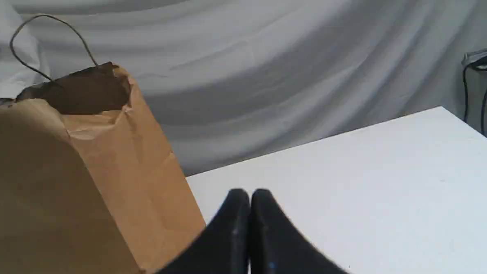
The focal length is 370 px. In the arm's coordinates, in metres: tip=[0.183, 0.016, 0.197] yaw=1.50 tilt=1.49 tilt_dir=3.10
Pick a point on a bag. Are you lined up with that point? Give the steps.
Bag: pixel (86, 184)
Where the gripper would land if lowered vertically: below the picture
Gap right in the picture ~ -0.175 m
Gap up in the picture ~ 0.190 m
Picture right, in the arm's axes = (cos(yaw), sin(yaw)) = (cos(1.50), sin(1.50)) = (0.071, 0.997)
Picture up, in the arm's axes = (-sin(yaw), cos(yaw)) = (-0.997, 0.071)
Move = gap right * picture right + gap up * picture up = -0.175 * (0.071, 0.997) + 0.190 * (-0.997, 0.071) = (-0.202, -0.161) m
Target = tip + move = (0.183, 0.016) + (-0.202, -0.161) = (-0.019, -0.145) m
Length of the move = sqrt((-0.202)**2 + (-0.161)**2) = 0.258 m
Lined up (within 0.02 m)? 0.258 >= 0.02, so no
